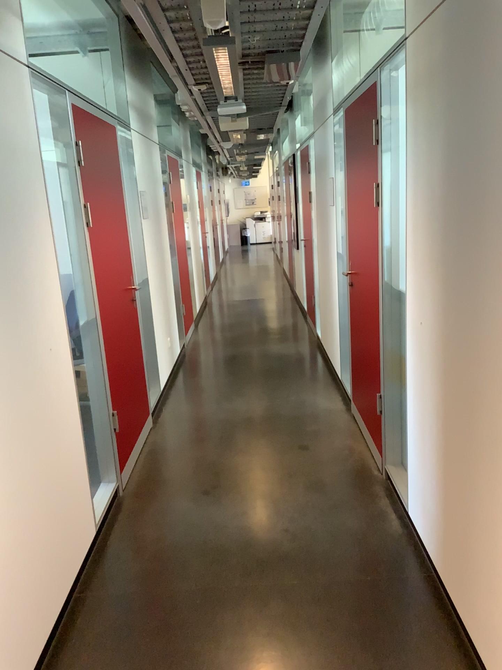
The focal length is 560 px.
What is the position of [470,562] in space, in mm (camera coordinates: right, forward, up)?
(719, 1812, -765)

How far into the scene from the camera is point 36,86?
2545mm

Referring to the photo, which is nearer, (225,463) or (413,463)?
(413,463)

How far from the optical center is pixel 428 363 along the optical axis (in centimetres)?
215

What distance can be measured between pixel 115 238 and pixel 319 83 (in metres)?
2.10

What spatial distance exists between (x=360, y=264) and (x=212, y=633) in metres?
2.13

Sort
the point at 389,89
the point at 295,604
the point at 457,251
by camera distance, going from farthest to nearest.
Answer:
the point at 389,89 > the point at 295,604 > the point at 457,251

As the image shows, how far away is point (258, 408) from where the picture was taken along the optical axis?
435cm

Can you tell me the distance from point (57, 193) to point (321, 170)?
2.54 m

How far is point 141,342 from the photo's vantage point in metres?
4.03

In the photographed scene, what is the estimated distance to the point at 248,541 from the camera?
2629 mm

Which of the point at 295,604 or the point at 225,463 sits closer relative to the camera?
the point at 295,604

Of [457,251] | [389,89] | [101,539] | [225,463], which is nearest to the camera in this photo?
[457,251]

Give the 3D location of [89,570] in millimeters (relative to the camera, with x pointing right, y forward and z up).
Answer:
(-724, 2504, -1092)

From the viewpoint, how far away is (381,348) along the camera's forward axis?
3.05 metres

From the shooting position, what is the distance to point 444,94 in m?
1.79

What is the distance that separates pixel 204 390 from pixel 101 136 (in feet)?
7.78

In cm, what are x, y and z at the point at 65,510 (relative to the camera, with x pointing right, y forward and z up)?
(-76, 229, -75)

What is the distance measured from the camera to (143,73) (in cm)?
442

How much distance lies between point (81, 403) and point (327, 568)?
4.61 ft

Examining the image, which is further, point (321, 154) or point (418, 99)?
point (321, 154)

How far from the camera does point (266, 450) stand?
11.8 ft

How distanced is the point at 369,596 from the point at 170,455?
1.71 m
